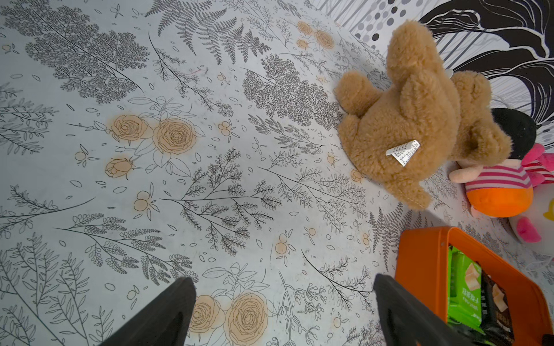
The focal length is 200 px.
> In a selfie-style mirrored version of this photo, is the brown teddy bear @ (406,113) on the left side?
yes
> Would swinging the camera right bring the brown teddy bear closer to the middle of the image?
yes
